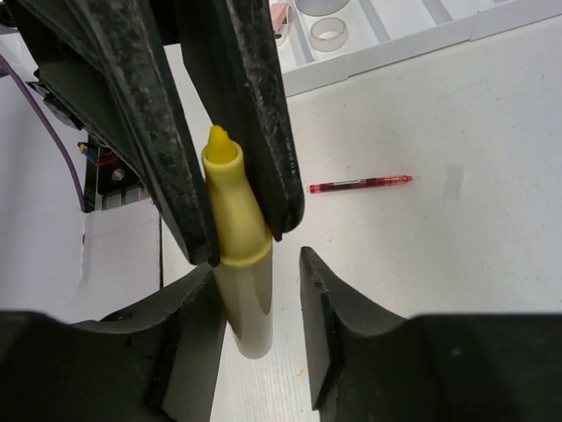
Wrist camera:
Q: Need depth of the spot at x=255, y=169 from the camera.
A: roughly 2.6 inches
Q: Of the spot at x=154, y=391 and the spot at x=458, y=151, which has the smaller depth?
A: the spot at x=154, y=391
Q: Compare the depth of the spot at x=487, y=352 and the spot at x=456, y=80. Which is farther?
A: the spot at x=456, y=80
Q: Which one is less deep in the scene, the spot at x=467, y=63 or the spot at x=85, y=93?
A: the spot at x=85, y=93
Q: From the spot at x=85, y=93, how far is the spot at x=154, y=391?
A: roughly 2.9 inches
